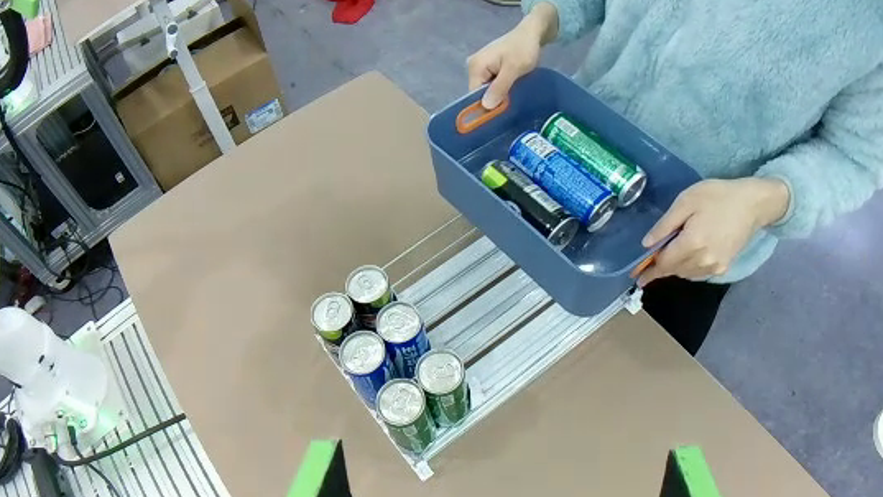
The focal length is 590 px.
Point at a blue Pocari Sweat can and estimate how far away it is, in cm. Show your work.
Position in the image: (365, 359)
Endpoints: (350, 379), (387, 356)
Size in the image = √((387 − 350)² + (379 − 356)²) = 44 px
Actual size ≈ 4.7 cm
Depth = focal length × actual size ÷ size in the image = 590 × 4.7 ÷ 44 = 63.0 cm
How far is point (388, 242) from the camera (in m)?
0.873
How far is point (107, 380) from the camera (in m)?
0.897
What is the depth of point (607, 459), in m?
0.710
